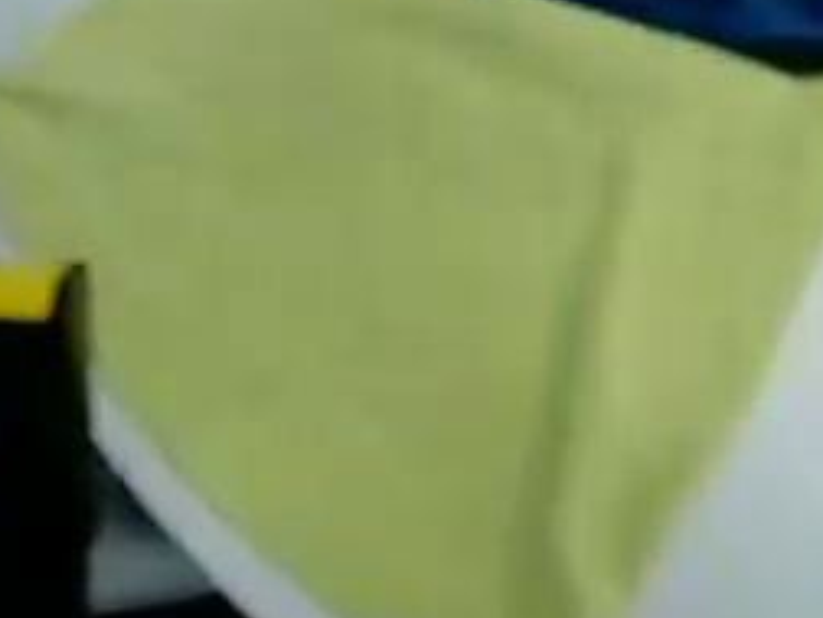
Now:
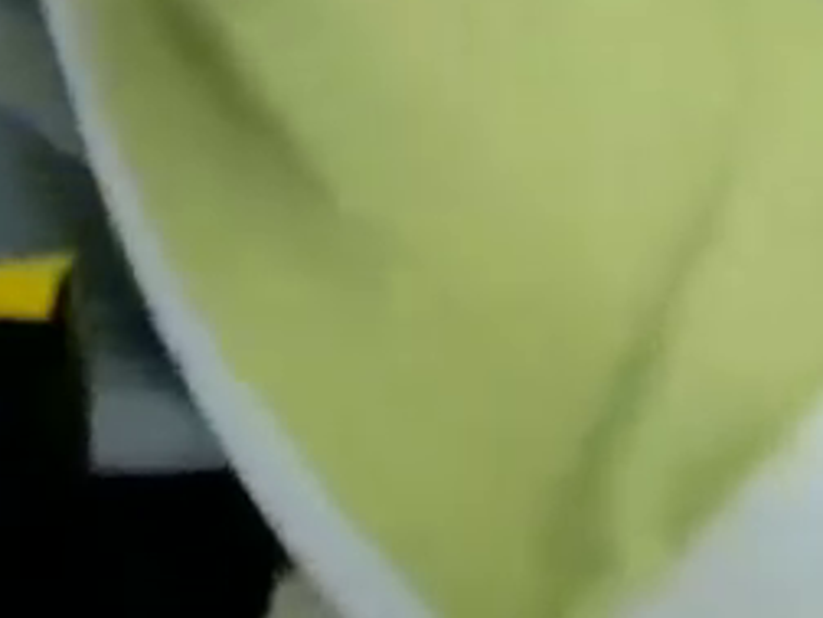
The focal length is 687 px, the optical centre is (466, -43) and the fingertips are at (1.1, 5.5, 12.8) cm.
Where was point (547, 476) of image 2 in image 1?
[498, 536]
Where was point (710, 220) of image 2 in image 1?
[592, 293]
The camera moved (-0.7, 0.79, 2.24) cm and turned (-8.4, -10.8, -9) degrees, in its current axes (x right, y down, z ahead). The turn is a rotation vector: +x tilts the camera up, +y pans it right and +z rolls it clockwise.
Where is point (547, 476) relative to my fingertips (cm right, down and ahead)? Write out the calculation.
Same point in image 1: (498, 536)
Lens distortion: too large to triangulate
Depth ≈ 13.2 cm
Right of the camera ≈ 2.0 cm
Down from the camera ≈ 12.7 cm
From the fingertips = (right, down, depth) - fingertips = (2.0, 12.7, 13.2) - (1.1, 5.5, 12.8) = (0.9, 7.2, 0.4) cm
Between the fingers? no
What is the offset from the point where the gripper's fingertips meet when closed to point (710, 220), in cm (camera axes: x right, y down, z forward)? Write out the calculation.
Same point in image 1: (592, 293)
Lens distortion: too large to triangulate
Depth ≈ 17.3 cm
Right of the camera ≈ 6.8 cm
Down from the camera ≈ 7.3 cm
From the fingertips = (right, down, depth) - fingertips = (6.8, 7.3, 17.3) - (1.1, 5.5, 12.8) = (5.7, 1.8, 4.5) cm
Between the fingers? no
